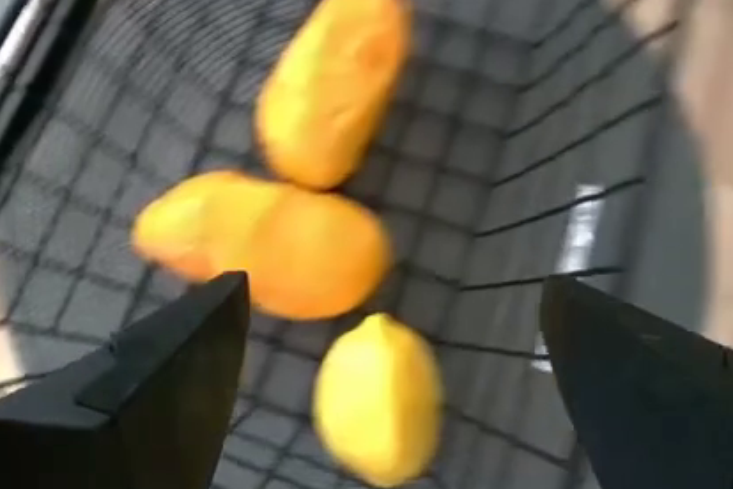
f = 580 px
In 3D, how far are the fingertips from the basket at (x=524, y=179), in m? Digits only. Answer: 0.209
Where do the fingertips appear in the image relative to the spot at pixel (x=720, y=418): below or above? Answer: above
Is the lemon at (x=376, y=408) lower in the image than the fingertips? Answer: yes
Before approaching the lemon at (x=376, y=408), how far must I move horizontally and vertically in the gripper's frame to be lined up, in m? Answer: left: 0.002 / down: 0.102
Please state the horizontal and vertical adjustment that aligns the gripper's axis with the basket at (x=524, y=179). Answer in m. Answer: right: 0.078 / down: 0.036
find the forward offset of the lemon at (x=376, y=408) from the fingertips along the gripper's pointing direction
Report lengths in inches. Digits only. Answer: 3.7
